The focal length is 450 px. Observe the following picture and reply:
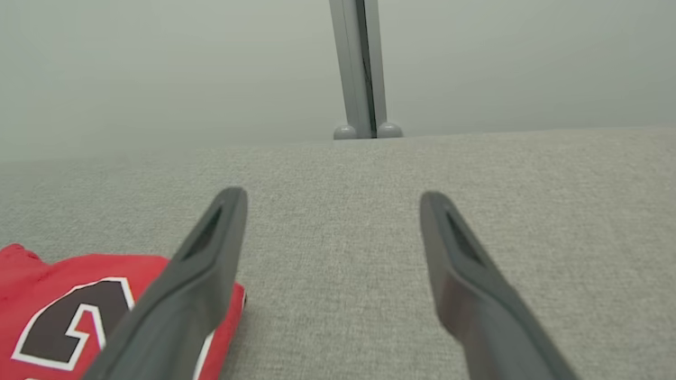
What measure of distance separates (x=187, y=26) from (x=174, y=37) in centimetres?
3.1

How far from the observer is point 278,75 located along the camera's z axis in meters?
0.668

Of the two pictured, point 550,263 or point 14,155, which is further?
point 14,155

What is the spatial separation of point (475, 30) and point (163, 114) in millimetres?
518

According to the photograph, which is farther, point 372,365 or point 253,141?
point 253,141

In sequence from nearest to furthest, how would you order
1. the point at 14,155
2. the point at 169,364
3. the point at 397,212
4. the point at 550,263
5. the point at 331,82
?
the point at 169,364, the point at 550,263, the point at 397,212, the point at 331,82, the point at 14,155

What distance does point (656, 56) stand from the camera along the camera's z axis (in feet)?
1.828

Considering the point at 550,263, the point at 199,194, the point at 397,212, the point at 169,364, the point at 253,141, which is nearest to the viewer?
the point at 169,364

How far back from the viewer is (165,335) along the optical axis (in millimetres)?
68

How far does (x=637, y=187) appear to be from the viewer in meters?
0.279

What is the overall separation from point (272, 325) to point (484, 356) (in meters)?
0.164

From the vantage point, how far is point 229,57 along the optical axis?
66.7cm

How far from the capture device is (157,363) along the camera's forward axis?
0.064m

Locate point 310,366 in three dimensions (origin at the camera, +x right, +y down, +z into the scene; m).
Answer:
(-0.012, 0.079, 0.199)

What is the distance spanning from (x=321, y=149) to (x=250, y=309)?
0.628 feet

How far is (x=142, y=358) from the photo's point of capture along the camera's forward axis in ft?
0.208

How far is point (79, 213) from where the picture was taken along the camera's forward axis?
0.343 m

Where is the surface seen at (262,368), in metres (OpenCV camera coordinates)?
(-0.034, 0.082, 0.201)

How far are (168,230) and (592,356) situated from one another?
0.845 feet

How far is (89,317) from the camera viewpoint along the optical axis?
0.186 metres

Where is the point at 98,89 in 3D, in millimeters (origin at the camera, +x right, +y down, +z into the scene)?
(-410, -173, 743)

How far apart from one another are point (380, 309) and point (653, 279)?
135 mm

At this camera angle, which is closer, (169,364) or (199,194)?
(169,364)
